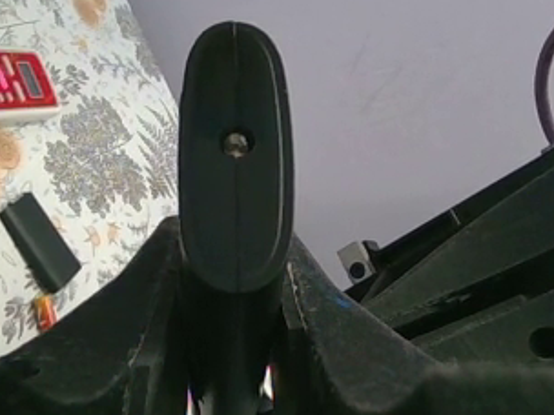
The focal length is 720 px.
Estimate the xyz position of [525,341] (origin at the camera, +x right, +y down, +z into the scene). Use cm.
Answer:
(6.5, 3.5, 19.5)

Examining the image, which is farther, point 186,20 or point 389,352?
point 186,20

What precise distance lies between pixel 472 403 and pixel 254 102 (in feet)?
0.195

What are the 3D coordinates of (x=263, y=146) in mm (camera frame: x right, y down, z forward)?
(-2, -7, 86)

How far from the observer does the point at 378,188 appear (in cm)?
80.9

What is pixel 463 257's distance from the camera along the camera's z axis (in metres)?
0.204

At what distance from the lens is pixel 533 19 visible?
0.730 m

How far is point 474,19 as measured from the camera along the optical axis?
2.431 ft

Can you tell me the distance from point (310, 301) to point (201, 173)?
0.096 ft

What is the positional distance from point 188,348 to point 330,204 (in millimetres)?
732

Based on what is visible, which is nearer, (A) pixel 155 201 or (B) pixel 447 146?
(A) pixel 155 201

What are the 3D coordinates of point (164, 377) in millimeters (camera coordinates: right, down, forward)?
(-12, 18, 76)

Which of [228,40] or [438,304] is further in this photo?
[438,304]

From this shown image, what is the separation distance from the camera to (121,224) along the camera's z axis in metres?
0.567

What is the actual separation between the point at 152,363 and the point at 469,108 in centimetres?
73.0

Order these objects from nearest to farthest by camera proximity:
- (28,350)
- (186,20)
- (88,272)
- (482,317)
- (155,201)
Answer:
(28,350)
(482,317)
(88,272)
(155,201)
(186,20)

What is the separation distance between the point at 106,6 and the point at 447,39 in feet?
1.165

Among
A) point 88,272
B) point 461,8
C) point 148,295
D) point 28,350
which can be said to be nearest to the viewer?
point 28,350

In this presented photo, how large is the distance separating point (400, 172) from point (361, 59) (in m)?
0.132

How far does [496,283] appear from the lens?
208mm

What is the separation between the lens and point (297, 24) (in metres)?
0.777

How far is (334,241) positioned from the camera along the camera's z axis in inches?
32.84

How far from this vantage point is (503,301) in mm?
201
